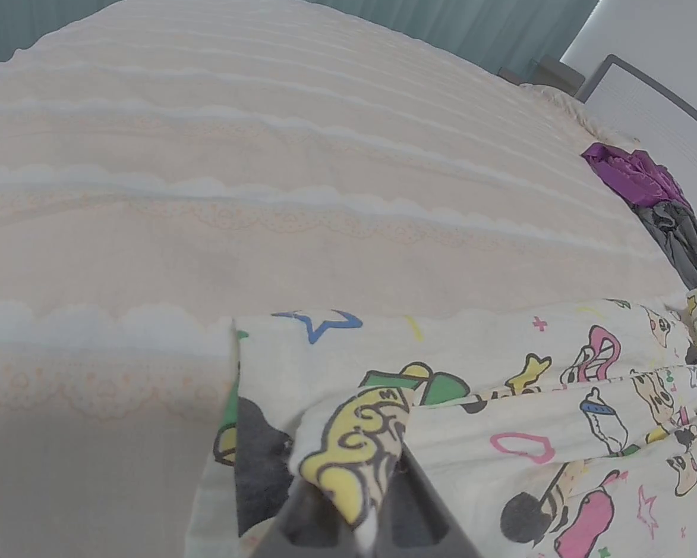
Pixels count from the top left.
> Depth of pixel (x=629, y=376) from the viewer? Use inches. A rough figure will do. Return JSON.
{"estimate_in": 5}
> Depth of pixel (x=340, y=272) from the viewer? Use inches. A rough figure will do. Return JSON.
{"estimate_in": 5}
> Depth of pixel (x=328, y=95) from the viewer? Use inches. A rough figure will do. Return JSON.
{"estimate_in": 10}
